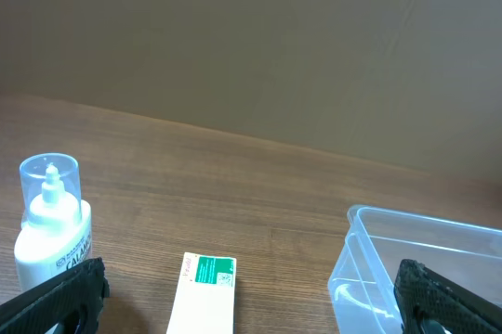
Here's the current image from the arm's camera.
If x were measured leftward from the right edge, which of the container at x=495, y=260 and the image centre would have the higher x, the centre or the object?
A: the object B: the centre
B
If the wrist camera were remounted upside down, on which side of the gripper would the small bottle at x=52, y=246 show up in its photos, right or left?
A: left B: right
B
